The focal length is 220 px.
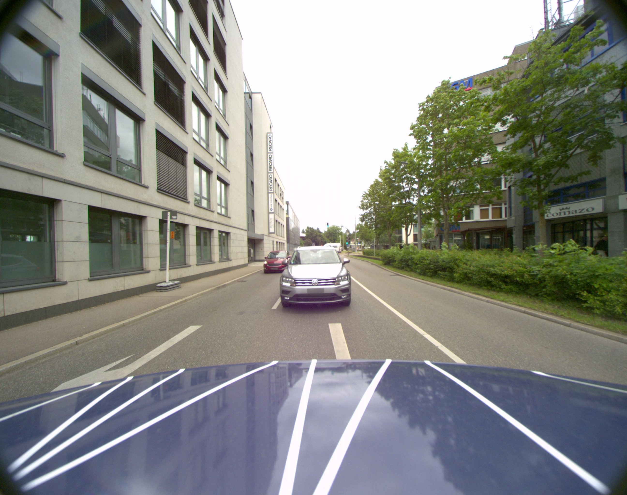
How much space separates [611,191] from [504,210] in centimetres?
1480

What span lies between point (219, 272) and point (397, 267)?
1169 centimetres

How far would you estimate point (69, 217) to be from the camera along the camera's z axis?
550cm

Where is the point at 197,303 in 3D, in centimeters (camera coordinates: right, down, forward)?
(-393, 179, 736)

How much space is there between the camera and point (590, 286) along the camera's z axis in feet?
14.6

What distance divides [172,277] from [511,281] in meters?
12.1

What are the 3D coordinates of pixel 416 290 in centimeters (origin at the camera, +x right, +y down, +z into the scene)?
(405, 162, 872)

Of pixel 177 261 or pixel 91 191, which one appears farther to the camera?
pixel 177 261

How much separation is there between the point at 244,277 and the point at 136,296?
595cm

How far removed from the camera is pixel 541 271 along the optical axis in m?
5.49

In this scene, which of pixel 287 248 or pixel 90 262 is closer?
pixel 90 262

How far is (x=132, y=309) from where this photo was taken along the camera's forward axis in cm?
633

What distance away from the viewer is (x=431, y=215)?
2113cm

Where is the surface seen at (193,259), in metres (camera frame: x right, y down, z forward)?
(-6.09, 0.48, 11.05)

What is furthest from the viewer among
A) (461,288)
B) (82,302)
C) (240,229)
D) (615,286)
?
(240,229)

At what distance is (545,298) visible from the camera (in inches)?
214

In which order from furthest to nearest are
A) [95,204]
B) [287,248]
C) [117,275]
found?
[287,248] → [117,275] → [95,204]

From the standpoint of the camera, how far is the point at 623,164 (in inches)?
430

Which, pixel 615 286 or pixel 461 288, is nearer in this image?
pixel 615 286

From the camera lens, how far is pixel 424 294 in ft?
26.7

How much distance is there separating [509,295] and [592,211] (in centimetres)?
1168

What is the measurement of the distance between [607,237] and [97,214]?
2219 cm

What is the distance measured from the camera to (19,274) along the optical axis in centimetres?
474
